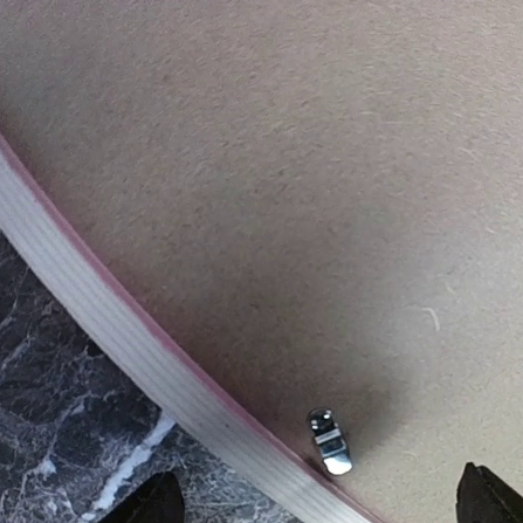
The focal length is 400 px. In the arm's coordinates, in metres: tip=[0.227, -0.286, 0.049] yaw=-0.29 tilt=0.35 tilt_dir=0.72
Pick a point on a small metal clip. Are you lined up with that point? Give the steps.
Small metal clip: at (330, 442)
Going straight down, the gripper lands at: (305, 450)
Error right in the picture ≈ 0.007 m
Error up in the picture ≈ 0.002 m
Picture right, in the arm's axes = (cos(yaw), sin(yaw)) = (cos(-0.29), sin(-0.29)) = (0.958, -0.286)
Picture up, in the arm's axes = (-sin(yaw), cos(yaw)) = (0.286, 0.958)
Move = error right × picture right + error up × picture up = 0.007 × (0.958, -0.286) + 0.002 × (0.286, 0.958) = (0.007, 0.000) m
New position = tip + move = (0.227, -0.286) + (0.007, 0.000) = (0.234, -0.286) m
Distance to move = √(0.007² + 0.000²) = 0.007 m
Lined up (within 0.02 m)? 0.007 < 0.02, so yes
